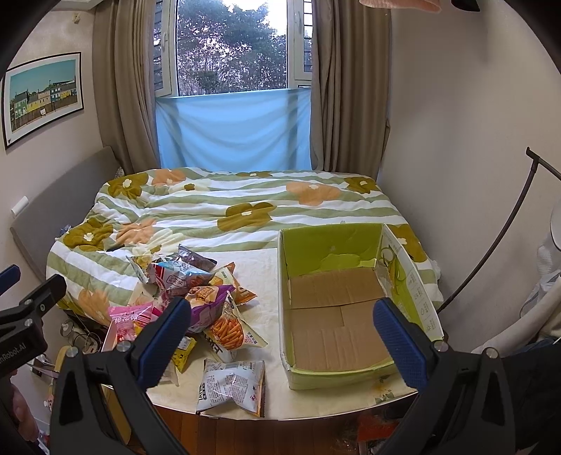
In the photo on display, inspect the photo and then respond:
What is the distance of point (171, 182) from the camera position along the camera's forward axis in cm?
126.5

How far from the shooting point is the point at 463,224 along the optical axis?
68.6cm

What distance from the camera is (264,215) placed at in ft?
3.330

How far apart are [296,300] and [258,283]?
103 mm

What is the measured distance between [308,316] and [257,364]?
153 millimetres

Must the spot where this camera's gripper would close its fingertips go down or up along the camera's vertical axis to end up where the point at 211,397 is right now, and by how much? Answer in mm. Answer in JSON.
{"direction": "down", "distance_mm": 202}

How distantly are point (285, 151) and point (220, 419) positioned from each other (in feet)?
5.545

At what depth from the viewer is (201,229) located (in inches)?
38.01

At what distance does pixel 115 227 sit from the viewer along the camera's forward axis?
3.019 ft

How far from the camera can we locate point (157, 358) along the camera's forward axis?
0.071m

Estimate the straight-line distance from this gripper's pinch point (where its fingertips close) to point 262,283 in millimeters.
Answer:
383

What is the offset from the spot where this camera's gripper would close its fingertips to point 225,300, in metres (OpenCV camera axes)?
(-0.098, 0.072, 0.236)

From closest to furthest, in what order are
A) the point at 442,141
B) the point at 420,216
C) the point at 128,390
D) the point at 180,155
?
the point at 128,390
the point at 442,141
the point at 420,216
the point at 180,155

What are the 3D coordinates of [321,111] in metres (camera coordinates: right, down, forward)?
(0.273, -0.853, 1.232)

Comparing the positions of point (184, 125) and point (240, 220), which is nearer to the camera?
point (240, 220)

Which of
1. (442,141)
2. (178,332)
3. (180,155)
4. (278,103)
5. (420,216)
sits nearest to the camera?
(178,332)

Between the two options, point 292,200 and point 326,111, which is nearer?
point 292,200

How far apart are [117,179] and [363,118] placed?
1761 millimetres

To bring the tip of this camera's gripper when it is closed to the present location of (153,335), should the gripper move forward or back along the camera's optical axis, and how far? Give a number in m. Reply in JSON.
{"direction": "back", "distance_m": 0.054}

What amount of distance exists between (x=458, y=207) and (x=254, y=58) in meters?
1.587

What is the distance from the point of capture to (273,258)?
0.574m

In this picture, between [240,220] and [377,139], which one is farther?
[377,139]

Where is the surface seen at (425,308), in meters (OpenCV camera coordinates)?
(0.253, 0.121, 0.300)

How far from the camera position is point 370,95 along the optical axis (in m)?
1.162

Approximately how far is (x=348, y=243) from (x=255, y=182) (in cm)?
89.3

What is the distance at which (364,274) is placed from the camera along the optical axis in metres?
0.502

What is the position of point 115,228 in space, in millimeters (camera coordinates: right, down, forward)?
(-897, -62, 922)
